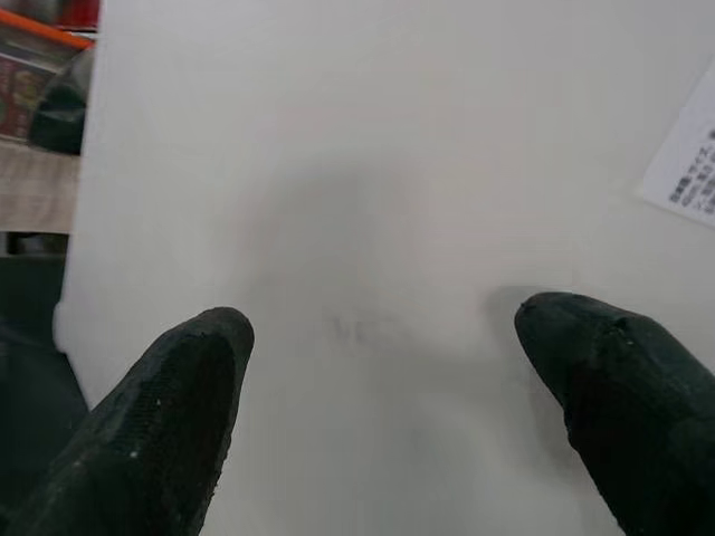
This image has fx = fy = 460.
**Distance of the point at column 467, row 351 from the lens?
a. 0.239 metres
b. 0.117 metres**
b

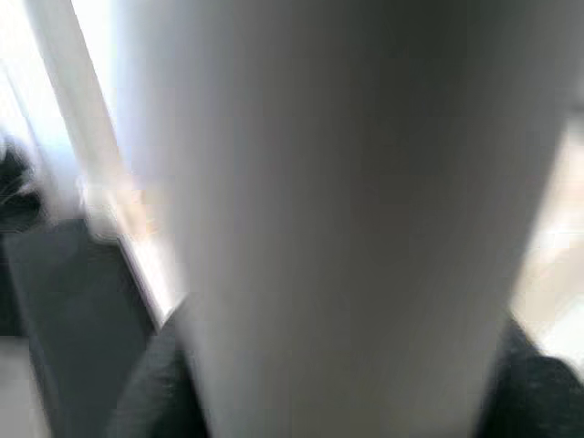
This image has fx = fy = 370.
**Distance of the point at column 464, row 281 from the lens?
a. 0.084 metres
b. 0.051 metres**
b

